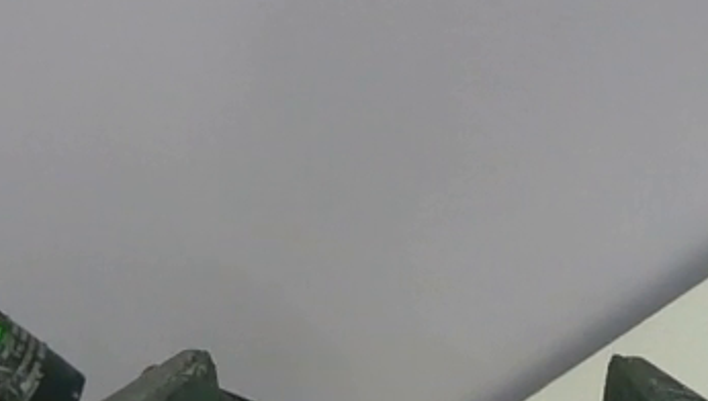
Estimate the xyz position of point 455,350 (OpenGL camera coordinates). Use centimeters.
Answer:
(9.2, -13.6, -79.0)

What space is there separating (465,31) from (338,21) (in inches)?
3.94

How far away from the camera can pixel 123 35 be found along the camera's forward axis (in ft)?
1.99

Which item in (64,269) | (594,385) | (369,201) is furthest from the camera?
(594,385)

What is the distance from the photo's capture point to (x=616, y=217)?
0.79 m

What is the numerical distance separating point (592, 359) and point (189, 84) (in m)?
0.46

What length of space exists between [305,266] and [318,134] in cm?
11.0

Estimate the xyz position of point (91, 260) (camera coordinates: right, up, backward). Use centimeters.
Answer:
(-18.9, -4.5, -66.0)

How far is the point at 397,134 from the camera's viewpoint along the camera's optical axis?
0.69 m

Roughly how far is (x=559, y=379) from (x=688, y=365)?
0.12m

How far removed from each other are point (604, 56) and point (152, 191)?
0.37 meters

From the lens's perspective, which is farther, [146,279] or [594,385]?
[594,385]

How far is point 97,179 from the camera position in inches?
25.11

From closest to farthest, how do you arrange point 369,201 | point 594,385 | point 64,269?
point 64,269
point 369,201
point 594,385

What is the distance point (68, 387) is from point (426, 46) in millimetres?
408

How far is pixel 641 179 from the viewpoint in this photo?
2.560ft

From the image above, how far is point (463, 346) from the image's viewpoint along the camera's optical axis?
2.598 ft

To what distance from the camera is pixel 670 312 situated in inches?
32.37

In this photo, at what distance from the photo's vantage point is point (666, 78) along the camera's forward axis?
0.75m

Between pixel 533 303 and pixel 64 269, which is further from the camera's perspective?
pixel 533 303

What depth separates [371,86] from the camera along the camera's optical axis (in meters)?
0.67

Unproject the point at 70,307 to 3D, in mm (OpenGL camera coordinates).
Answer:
(-206, -80, -667)
